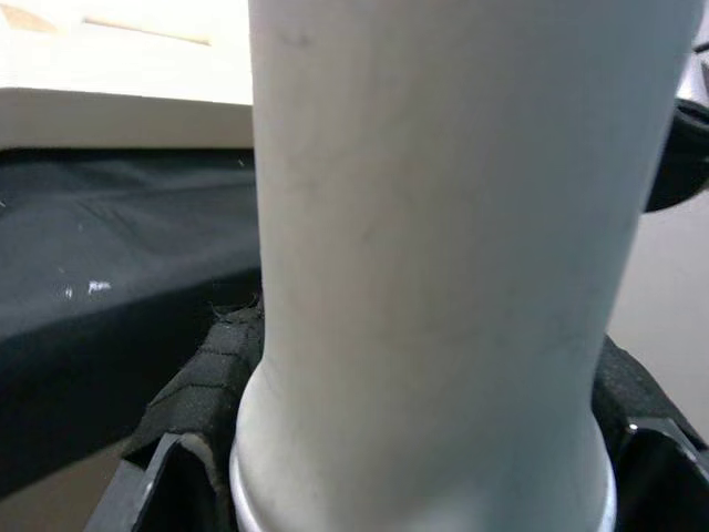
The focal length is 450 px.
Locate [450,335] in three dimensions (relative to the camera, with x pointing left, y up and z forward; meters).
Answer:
(-0.011, -0.008, 0.055)

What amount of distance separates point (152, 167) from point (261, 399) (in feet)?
0.724

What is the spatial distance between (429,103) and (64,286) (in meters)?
0.174

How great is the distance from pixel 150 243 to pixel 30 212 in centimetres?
4.8

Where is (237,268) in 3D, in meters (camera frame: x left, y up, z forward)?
(0.059, -0.001, 0.212)

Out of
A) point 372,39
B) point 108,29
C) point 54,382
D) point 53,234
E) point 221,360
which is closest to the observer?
point 372,39

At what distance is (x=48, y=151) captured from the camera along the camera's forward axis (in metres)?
0.222

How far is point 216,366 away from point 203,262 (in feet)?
0.486

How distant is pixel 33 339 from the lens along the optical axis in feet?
0.497

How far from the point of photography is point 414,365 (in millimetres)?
57

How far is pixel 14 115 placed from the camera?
0.664ft

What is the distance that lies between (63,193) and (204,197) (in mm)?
64

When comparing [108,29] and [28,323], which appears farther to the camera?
[108,29]

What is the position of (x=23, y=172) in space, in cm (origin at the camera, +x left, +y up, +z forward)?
(15.6, 4.4, 20.5)

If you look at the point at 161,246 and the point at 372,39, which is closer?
the point at 372,39

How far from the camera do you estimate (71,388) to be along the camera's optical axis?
14.8cm

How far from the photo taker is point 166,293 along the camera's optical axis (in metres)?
0.189

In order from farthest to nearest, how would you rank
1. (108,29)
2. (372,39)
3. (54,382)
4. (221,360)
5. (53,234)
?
(108,29) > (53,234) > (54,382) > (221,360) > (372,39)

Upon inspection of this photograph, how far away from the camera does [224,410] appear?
0.064 metres

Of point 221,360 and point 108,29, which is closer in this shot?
point 221,360

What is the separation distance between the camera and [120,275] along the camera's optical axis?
18.4cm

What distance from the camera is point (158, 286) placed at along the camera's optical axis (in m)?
0.189
